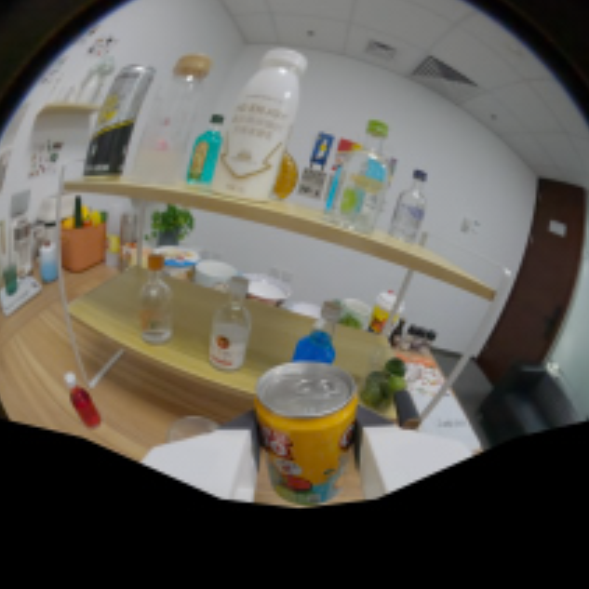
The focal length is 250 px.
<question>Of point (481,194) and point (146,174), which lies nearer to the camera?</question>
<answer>Point (146,174) is closer.</answer>
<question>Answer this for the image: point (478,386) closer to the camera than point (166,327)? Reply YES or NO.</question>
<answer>NO.</answer>
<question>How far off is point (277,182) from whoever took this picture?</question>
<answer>Around 27.1 cm.</answer>
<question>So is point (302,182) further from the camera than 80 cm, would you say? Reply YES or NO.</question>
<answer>YES.</answer>
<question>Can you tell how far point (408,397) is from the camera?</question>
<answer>It's 20.1 cm away.</answer>
